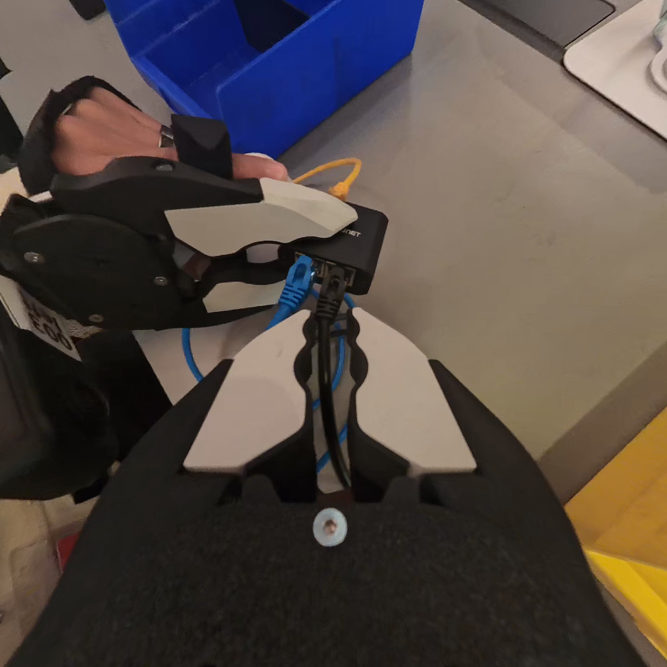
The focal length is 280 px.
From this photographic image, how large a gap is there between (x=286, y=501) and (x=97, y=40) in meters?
0.703

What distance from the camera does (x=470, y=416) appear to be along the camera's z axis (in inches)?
2.95

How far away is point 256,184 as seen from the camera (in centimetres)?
12.1

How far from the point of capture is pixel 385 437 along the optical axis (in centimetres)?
6.9

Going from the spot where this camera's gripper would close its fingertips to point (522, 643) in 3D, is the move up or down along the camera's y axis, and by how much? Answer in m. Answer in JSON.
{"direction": "down", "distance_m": 0.052}

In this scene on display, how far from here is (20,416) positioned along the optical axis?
0.256ft

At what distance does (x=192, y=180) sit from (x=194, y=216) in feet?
0.050

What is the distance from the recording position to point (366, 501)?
0.233 metres

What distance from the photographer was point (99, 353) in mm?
310

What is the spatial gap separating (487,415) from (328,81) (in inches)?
14.86

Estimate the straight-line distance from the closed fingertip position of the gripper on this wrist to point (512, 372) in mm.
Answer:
199

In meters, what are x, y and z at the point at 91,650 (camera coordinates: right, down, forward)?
(-0.032, 0.042, 0.037)

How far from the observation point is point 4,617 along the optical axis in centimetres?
26.3

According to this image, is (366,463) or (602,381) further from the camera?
(602,381)

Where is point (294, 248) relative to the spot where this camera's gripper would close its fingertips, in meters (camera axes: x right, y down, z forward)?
(-0.020, -0.035, 0.003)

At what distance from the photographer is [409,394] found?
0.268 ft

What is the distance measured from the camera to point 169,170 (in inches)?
4.32

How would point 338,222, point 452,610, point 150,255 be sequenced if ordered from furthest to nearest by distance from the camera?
point 338,222
point 150,255
point 452,610

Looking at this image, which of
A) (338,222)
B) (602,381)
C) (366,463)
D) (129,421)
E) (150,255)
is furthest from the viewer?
(129,421)

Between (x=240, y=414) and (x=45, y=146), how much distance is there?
0.475ft

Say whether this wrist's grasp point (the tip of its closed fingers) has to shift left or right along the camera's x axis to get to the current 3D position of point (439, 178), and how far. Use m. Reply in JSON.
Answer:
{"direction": "right", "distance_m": 0.118}

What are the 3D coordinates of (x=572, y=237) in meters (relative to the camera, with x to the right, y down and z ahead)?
(0.238, -0.096, 0.278)

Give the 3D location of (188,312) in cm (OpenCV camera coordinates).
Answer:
(-8.5, -1.2, 16.4)

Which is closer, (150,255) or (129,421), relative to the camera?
(150,255)

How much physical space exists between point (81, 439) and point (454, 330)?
26.6 centimetres

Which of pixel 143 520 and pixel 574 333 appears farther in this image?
pixel 574 333

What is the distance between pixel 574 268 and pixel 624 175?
0.123 m
